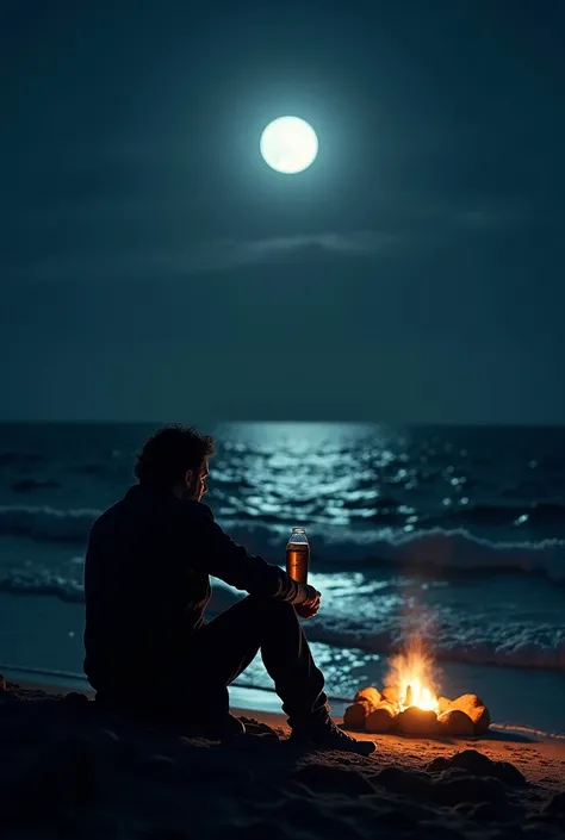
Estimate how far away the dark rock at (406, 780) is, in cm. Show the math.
Endpoints: (375, 776), (431, 788)
True size ≈ 22.7 cm
Size in the image = √((431 - 375)² + (788 - 776)²) = 57 px
Focal length ≈ 990 px
Distance from the camera = focal length × true size / size in the image = 990 × 22.7 / 57 = 394.3 cm
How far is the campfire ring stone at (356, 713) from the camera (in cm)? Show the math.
Endpoints: (358, 700), (358, 731)
True size ≈ 18.5 cm
Size in the image = 731 - 700 = 31 px
Distance from the camera = focal length × true size / size in the image = 990 × 18.5 / 31 = 590.8 cm
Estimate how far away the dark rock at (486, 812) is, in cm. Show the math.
Endpoints: (468, 812), (505, 812)
True size ≈ 13.7 cm
Size in the image = 505 - 468 = 37 px
Distance from the camera = focal length × true size / size in the image = 990 × 13.7 / 37 = 366.6 cm
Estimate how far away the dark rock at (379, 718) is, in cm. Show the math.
Endpoints: (366, 718), (396, 718)
True size ≈ 17.9 cm
Size in the image = 396 - 366 = 30 px
Distance from the camera = focal length × true size / size in the image = 990 × 17.9 / 30 = 590.7 cm
